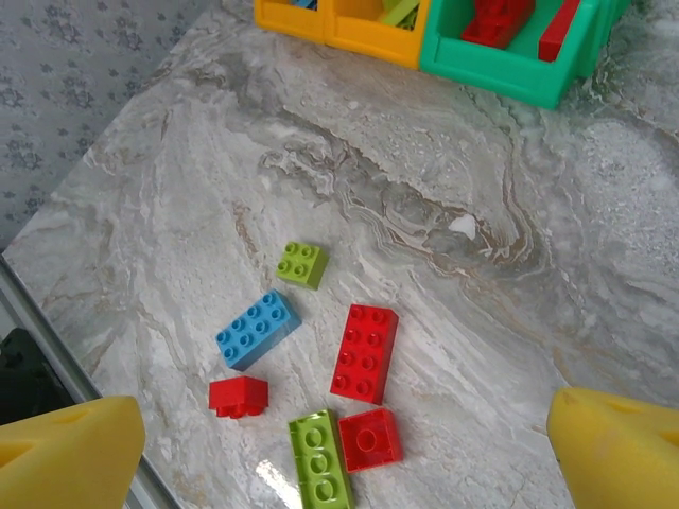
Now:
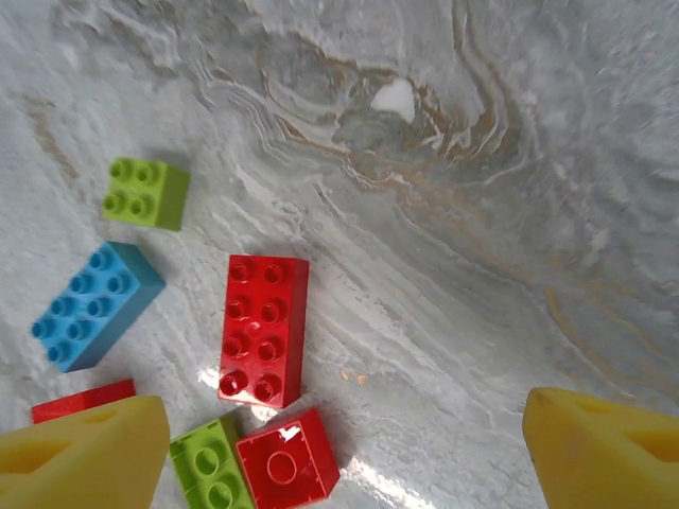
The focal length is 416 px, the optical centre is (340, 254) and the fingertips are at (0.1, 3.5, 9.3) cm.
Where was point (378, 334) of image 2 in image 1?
[439, 367]
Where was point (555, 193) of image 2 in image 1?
[561, 289]
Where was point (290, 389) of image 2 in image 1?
[377, 394]
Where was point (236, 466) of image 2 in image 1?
[333, 440]
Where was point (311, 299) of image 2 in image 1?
[397, 341]
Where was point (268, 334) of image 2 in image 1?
[369, 354]
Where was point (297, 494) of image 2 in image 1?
[374, 458]
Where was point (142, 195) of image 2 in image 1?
[302, 264]
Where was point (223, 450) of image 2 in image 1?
[325, 432]
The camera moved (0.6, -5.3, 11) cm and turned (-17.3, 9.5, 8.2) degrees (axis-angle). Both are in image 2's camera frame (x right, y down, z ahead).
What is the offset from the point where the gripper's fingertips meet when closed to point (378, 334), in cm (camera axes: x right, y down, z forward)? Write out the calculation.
In image 1: (439, 367)
Lens distortion: small
Corrected for the turn = (439, 367) rotated by (17.3, -9.5, -8.2) degrees = (372, 228)
Disparity in y = 228 - 334 = -106 px
Pixels from centre = 228 - 254 = -26 px
Depth = (focal length * move down - pixels from centre * move ahead) / disparity = (416 * (-5.3) - (-26) * 11) / (-106) = (-2204.8 - (-286)) / (-106) = -1918.8 / (-106) = 18.1 cm
Right of the camera = (x - centre x) * depth / focal length = (378 - 340) * 18.1 / 416 = 1.7 cm
Down from the camera = (y - centre y) * depth / focal length = (334 - 254) * 18.1 / 416 = 3.5 cm
Offset = (right, down, depth) - fingertips = (1.7, 3.5, 18.1) - (0.1, 3.5, 9.3) = (1.6, 0.0, 8.8) cm
If I closed now, would that point be between the fingertips? no
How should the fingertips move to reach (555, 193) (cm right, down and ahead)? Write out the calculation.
In image 1: (561, 289)
Lens distortion: small
Corrected for the turn = (561, 289) rotated by (17.3, -9.5, -8.2) degrees = (478, 138)
Disparity in x = 478 - 555 = -77 px
Pixels from centre = 478 - 340 = 138 px
Depth = (focal length * move right - pixels from centre * move ahead) / disparity = (416 * 0.6 - 138 * 11) / (-77) = (249.6 - 1518) / (-77) = -1268.4 / (-77) = 16.5 cm
Right of the camera = (x - centre x) * depth / focal length = (555 - 340) * 16.5 / 416 = 8.5 cm
Down from the camera = (y - centre y) * depth / focal length = (193 - 254) * 16.5 / 416 = -2.4 cm
Offset = (right, down, depth) - fingertips = (8.5, -2.4, 16.5) - (0.1, 3.5, 9.3) = (8.4, -5.9, 7.2) cm
If I closed now, would that point be between the fingertips? no
